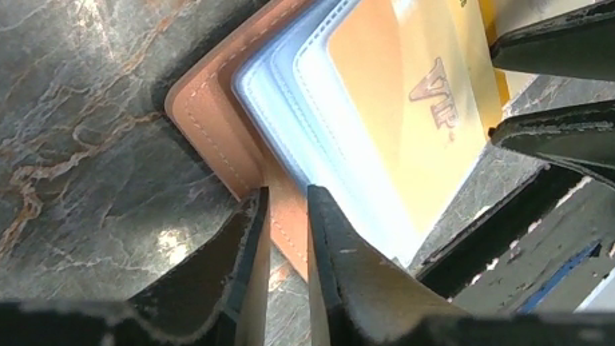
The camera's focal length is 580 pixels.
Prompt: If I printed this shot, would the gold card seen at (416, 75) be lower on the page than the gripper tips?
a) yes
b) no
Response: b

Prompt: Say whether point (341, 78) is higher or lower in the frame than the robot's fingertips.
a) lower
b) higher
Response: b

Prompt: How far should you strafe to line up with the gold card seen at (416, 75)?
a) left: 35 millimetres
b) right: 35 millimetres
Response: b

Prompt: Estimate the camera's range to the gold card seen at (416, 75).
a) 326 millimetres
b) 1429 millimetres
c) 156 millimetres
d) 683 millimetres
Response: c

